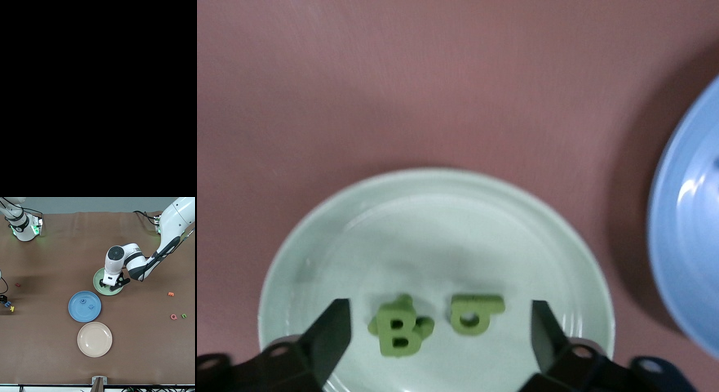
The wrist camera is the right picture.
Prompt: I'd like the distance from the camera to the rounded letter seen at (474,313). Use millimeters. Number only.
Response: 192

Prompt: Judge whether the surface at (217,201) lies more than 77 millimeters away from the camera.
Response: Yes.

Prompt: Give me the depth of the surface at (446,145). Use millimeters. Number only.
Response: 180

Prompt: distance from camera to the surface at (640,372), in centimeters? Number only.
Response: 9.4

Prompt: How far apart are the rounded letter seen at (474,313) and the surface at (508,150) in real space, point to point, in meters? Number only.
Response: 0.100

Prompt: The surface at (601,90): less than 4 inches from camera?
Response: No.

